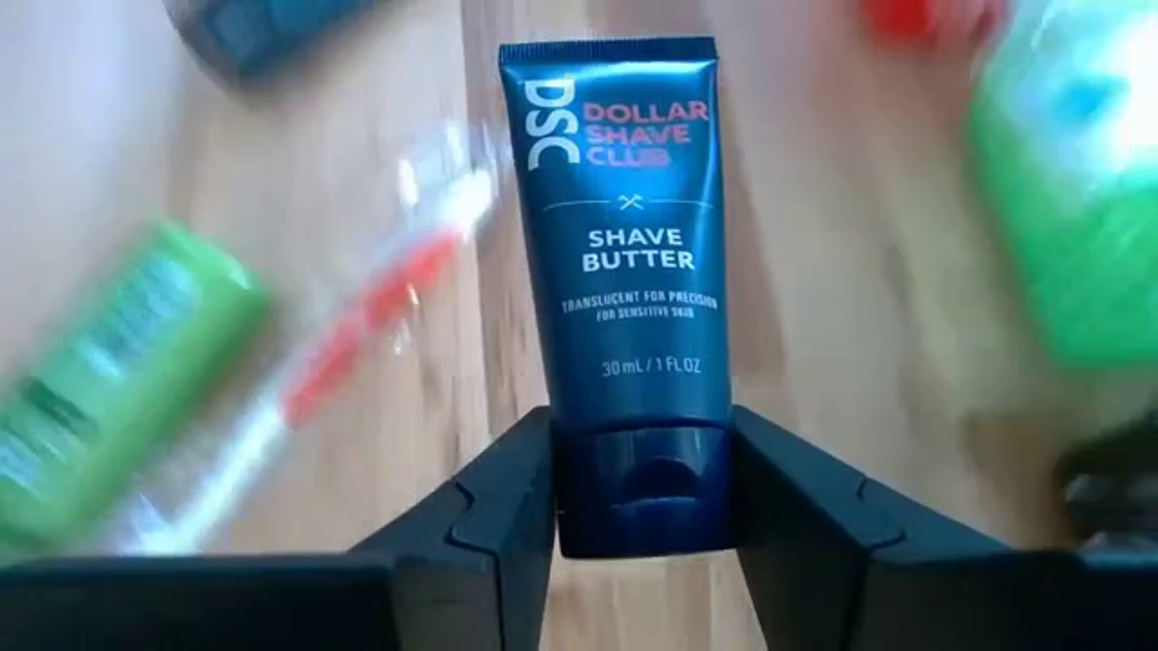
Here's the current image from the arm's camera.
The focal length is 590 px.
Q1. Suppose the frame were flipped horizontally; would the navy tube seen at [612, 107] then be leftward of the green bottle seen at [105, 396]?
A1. yes

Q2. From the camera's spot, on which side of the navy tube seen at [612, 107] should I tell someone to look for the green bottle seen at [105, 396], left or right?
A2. left

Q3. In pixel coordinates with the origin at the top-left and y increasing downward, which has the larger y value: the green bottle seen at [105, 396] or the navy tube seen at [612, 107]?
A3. the green bottle

